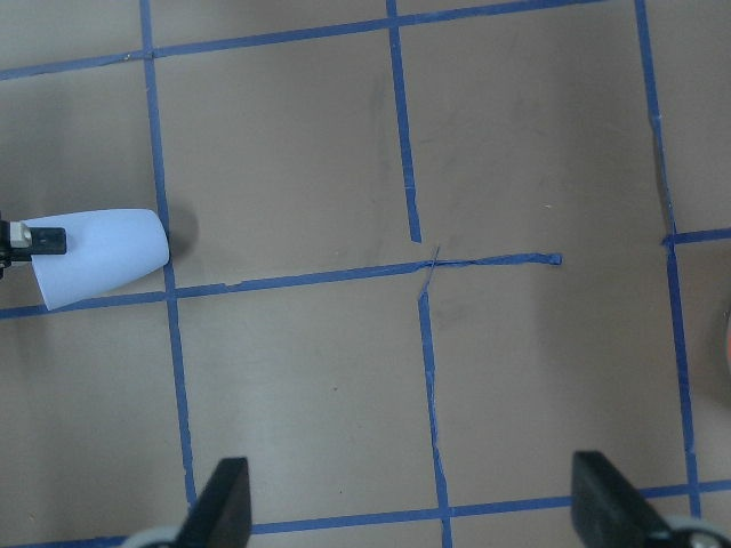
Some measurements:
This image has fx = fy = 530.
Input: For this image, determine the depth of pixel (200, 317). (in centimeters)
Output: 52.1 cm.
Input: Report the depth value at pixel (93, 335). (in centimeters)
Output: 52.5 cm.
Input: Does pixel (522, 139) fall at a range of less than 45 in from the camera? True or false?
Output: True.
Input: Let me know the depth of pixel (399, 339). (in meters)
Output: 0.514 m.
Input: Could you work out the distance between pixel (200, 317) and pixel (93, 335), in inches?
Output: 4.3 in.
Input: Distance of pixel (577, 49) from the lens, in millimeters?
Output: 507 mm.
